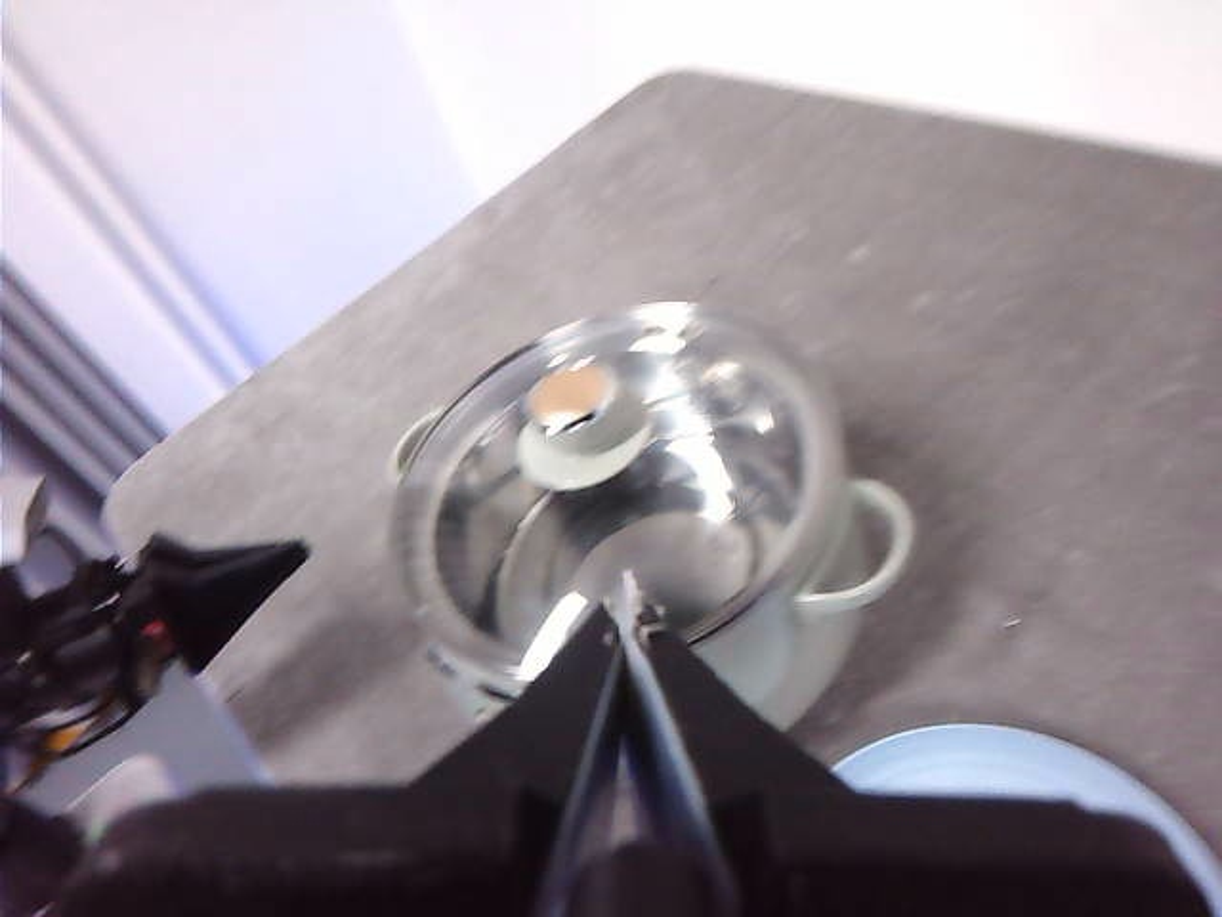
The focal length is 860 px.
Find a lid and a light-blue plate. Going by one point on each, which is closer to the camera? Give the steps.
Lid: at (711, 430), depth ≈ 51.5 cm
Light-blue plate: at (965, 759), depth ≈ 41.6 cm
Comparison: 41.6 < 51.5
Closer: light-blue plate
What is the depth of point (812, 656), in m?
0.415
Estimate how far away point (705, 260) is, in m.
0.759
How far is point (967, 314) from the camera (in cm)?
62.8
